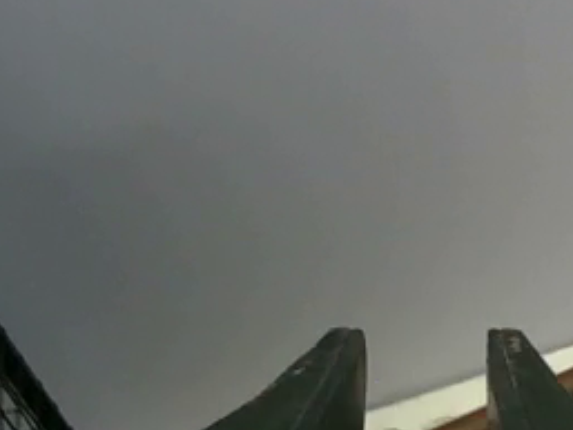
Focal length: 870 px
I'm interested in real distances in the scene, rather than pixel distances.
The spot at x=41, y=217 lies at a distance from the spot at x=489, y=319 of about 191 millimetres.
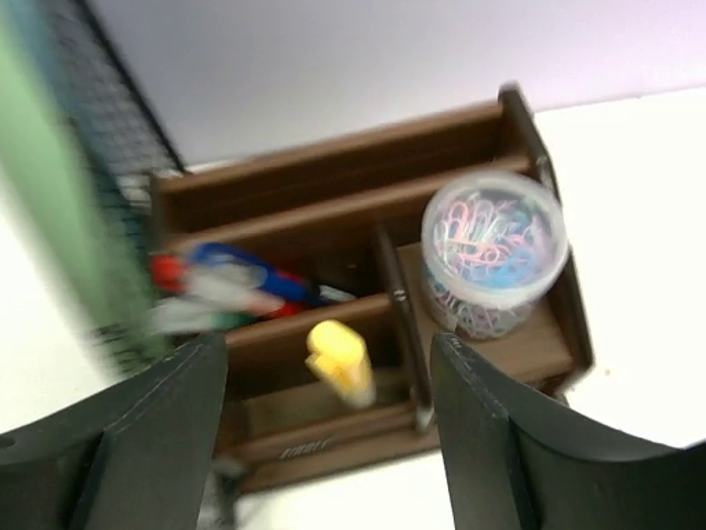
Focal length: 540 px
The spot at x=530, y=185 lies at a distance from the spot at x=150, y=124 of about 206 millimetres.
